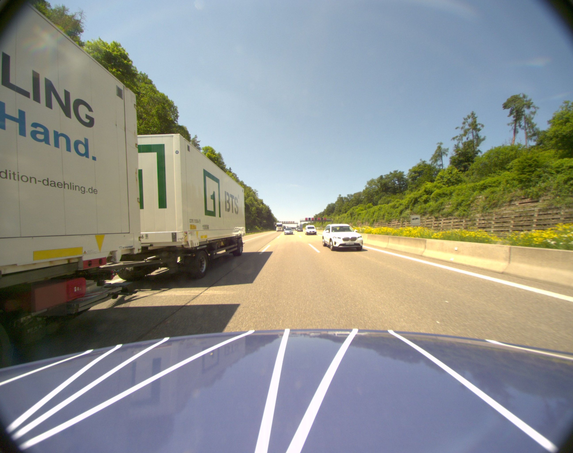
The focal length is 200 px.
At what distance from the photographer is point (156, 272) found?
6.40 metres

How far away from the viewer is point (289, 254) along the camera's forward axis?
40.1ft

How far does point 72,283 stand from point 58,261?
1.17 ft

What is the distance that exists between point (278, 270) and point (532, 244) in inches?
304

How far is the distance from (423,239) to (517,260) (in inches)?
203

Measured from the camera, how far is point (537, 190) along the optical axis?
2454 cm

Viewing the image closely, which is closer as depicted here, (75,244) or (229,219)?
(75,244)

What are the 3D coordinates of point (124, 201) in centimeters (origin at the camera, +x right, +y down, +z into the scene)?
(-275, -46, 338)

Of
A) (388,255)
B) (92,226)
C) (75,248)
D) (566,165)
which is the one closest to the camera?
(75,248)

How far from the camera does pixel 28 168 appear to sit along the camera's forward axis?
2141 mm

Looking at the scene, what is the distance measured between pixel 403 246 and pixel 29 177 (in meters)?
12.8

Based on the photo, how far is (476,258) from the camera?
264 inches

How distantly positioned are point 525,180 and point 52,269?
41.6 metres

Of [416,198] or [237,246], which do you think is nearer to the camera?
[237,246]

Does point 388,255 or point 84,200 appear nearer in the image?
point 84,200

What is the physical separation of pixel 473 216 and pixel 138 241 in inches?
1702

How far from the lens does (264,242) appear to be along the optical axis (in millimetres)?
22772

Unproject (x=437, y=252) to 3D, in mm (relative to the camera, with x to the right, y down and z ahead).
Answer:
(6309, 1000, 8492)

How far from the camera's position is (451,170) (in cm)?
4678

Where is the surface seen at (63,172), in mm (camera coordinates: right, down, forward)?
(-2755, -689, 2472)

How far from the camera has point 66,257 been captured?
2.48m

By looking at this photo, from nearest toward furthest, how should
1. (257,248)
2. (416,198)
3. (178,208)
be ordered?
1. (178,208)
2. (257,248)
3. (416,198)

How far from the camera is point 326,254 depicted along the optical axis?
11.9 m
